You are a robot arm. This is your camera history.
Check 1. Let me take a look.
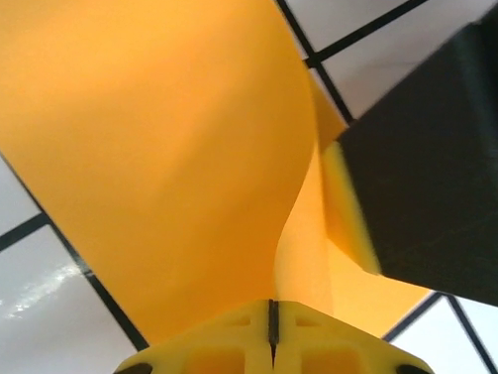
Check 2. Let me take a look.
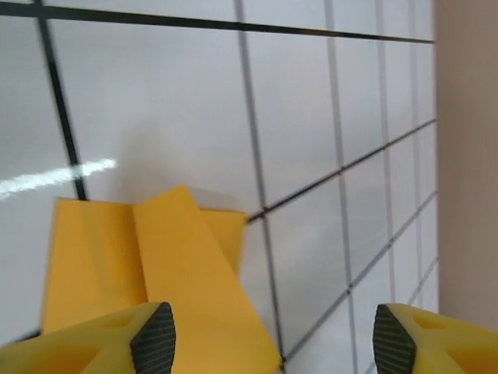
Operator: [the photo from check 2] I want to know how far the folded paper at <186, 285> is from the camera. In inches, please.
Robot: 6.4 inches, roughly.
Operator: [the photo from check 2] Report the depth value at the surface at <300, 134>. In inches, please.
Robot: It's about 9.7 inches away.
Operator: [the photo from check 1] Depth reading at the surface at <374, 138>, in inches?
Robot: 3.5 inches or so.
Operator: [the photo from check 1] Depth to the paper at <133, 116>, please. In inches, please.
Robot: I'd say 4.9 inches.
